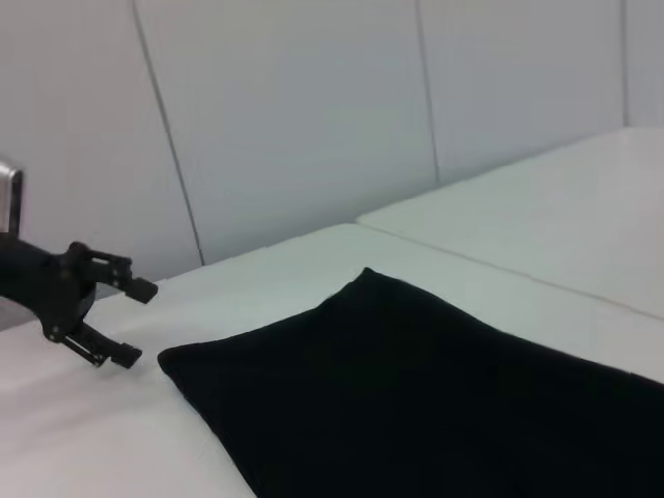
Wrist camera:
Checking the pale panelled wall near (291, 114) against the spot at (103, 331), the one with less depth is the spot at (103, 331).
Between the spot at (643, 352) and the spot at (604, 430), the one that comes first in depth is the spot at (604, 430).
The actual distance between the pale panelled wall near (291, 114) and the shirt near (437, 405) is close to 56.7 cm.
The depth of the shirt near (437, 405) is 42.3 cm.
From the lens, the spot at (406, 409) is about 42.3 cm away.
Along the camera's viewing axis, the spot at (526, 384) is 42.9 cm out.
From the look of it, the spot at (397, 331) is 53.2 cm from the camera.
